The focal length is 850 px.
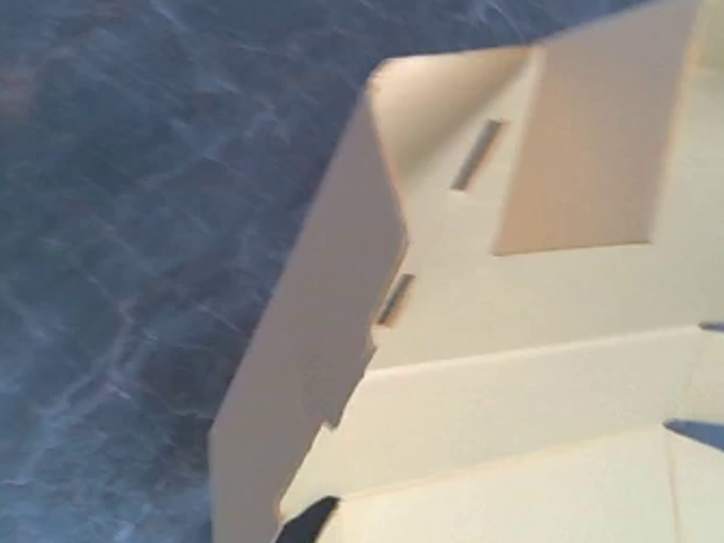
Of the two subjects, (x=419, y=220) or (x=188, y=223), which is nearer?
(x=419, y=220)

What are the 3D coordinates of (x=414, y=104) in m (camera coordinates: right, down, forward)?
(0.010, -0.031, 0.154)

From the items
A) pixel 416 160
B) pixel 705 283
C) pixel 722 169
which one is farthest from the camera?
pixel 705 283

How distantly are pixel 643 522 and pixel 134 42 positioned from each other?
0.24 meters

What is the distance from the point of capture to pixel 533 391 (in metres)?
0.27

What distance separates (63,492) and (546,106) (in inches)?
6.17

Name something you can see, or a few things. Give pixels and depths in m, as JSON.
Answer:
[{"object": "box", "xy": [576, 341], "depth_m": 0.267}]

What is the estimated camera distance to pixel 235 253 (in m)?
0.27

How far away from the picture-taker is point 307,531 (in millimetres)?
255

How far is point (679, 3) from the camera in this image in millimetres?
135

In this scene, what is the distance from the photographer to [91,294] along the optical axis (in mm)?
240

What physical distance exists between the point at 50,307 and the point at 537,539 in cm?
17.1

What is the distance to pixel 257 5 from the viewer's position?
300 mm

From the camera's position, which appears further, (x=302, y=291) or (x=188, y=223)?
(x=188, y=223)

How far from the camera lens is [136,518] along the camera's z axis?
0.757 ft

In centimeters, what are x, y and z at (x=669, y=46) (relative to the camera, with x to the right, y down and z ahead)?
(4.9, -3.6, 13.5)

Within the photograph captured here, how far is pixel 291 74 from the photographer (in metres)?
0.30

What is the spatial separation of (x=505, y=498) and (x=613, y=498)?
4.9cm
